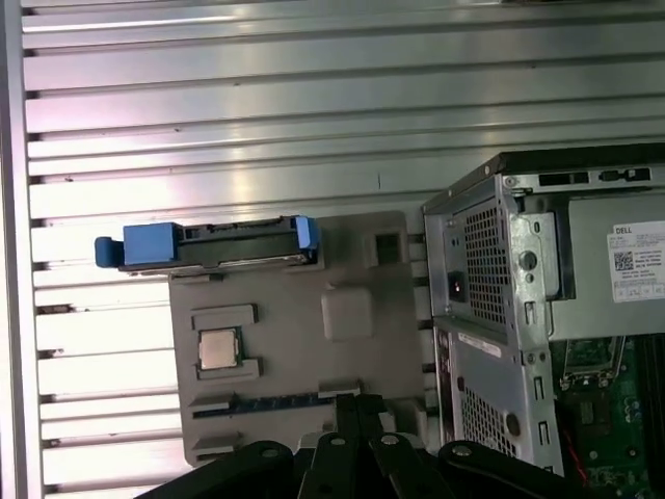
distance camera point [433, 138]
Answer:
Around 385 mm.
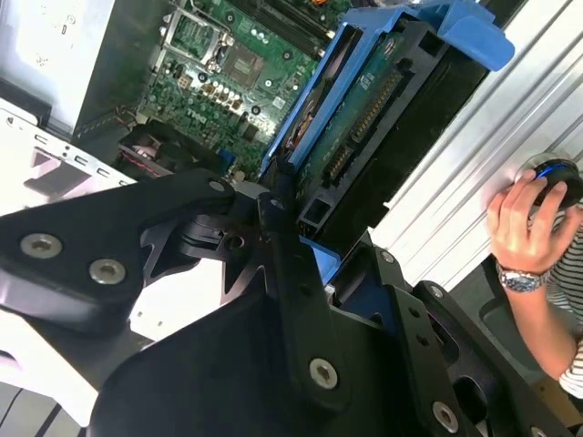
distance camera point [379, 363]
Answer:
Around 84 mm.
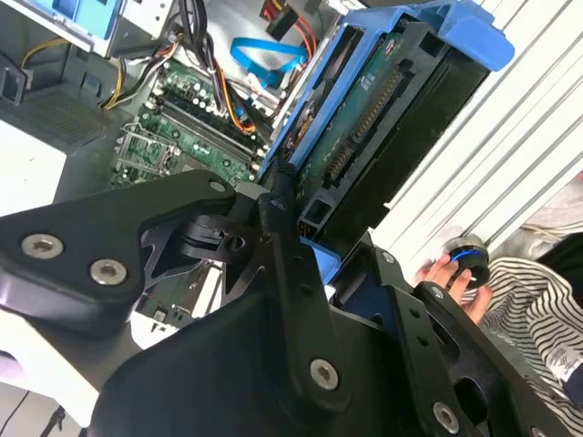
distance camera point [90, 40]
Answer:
Around 289 mm.
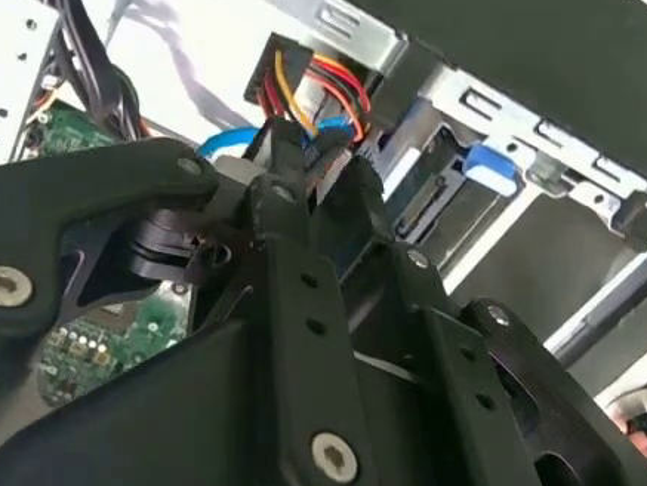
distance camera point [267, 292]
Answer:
Around 89 mm.
